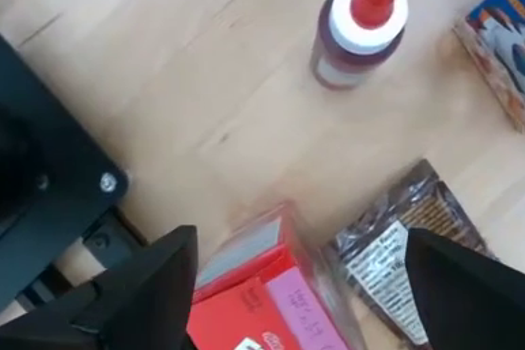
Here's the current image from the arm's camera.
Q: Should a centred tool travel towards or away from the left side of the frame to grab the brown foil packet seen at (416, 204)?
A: away from
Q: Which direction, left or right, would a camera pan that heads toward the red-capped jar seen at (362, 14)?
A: right
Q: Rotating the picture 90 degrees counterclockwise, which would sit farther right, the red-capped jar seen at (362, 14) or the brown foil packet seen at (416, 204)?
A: the brown foil packet
